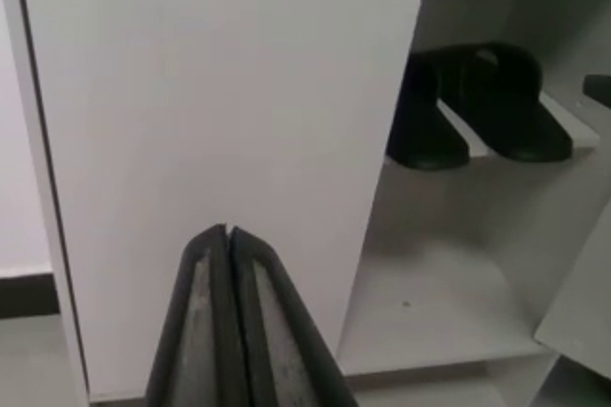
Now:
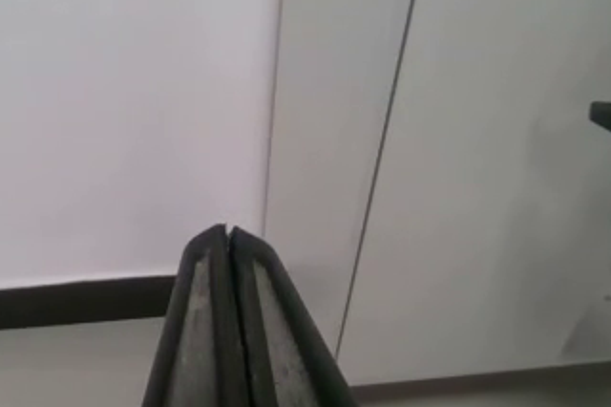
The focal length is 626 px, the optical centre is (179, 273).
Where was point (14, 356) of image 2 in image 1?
out of view
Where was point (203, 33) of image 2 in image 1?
out of view
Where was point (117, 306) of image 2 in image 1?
out of view
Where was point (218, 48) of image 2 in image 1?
out of view
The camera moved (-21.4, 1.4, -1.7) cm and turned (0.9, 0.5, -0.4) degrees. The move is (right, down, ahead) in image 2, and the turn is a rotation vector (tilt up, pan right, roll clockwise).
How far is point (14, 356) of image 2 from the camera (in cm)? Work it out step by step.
Same point in image 1: out of view, so can't triangulate
Depth ≈ 69.1 cm
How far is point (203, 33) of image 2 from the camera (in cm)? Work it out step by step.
Same point in image 1: out of view, so can't triangulate
Depth ≈ 55.0 cm
